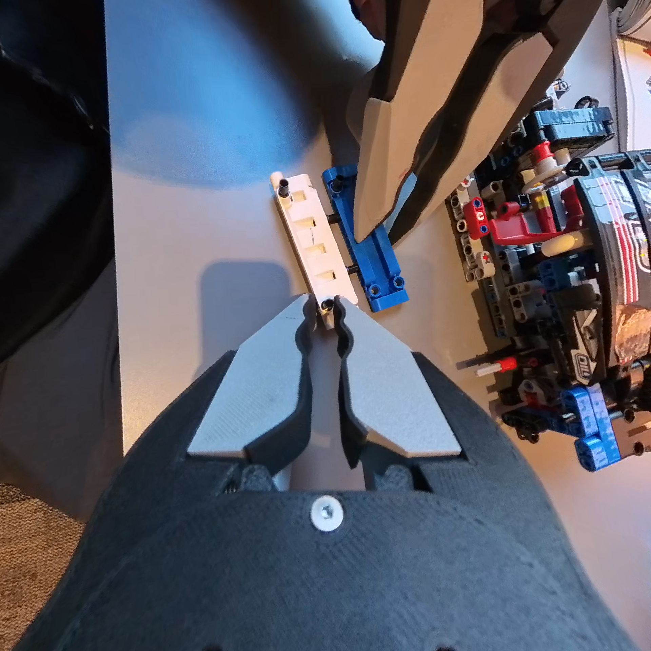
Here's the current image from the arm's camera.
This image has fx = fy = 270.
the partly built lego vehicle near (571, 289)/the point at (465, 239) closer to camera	partly built lego vehicle near (571, 289)
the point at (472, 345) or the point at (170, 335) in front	point at (170, 335)
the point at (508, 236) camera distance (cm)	16.3
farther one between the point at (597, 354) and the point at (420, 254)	point at (420, 254)
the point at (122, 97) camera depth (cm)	14.8
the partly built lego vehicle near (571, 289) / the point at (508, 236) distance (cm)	5.4
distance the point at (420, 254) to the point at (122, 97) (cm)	19.0
